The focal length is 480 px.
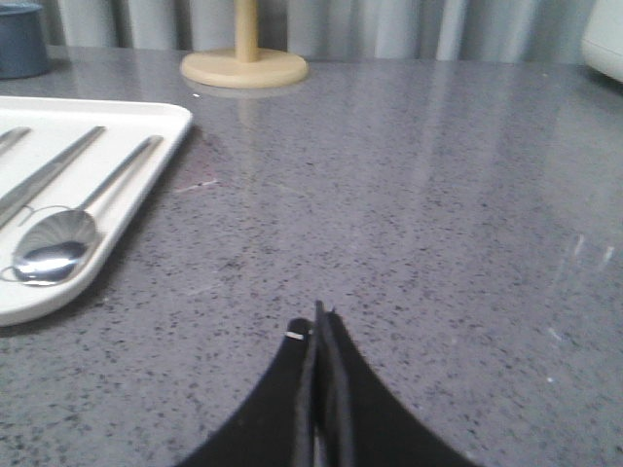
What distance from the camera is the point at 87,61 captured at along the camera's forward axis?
23.07 inches

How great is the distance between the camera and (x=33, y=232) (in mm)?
246

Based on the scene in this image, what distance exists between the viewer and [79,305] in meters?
0.218

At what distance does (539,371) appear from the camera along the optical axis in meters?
0.194

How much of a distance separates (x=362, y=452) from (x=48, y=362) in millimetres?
169

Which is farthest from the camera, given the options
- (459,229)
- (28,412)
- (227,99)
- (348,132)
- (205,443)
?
(227,99)

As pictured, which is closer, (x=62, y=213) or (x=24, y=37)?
(x=62, y=213)

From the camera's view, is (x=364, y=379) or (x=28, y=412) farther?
(x=28, y=412)

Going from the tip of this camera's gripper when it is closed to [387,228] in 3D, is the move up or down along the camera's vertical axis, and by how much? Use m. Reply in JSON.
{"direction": "up", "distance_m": 0.028}

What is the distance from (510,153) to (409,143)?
0.079 m

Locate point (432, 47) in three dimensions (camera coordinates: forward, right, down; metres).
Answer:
(0.670, 0.173, -0.243)

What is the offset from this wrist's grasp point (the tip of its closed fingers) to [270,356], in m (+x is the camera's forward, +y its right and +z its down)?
(0.079, -0.019, 0.023)

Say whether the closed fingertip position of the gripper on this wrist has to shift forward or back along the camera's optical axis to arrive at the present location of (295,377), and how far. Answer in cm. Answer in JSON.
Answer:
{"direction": "back", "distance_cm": 3.1}

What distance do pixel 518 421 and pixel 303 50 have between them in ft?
1.923

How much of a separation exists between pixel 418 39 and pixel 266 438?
676mm

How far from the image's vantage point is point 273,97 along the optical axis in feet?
1.608

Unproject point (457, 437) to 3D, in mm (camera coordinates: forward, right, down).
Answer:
(168, 52, 75)

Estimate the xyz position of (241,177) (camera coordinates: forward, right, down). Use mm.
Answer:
(333, -46, -31)

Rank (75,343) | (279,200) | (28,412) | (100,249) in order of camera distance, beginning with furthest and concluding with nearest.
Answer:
(279,200), (100,249), (75,343), (28,412)

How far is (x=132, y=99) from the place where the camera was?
0.468 meters

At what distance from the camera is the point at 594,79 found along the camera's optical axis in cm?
58.8

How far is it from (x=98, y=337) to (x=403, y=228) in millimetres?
171

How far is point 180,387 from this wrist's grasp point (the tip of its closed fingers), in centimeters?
8.8

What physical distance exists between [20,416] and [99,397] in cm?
2.6

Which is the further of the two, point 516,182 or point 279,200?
point 516,182

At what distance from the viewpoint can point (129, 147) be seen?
14.43 inches

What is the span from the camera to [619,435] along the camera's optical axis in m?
0.170
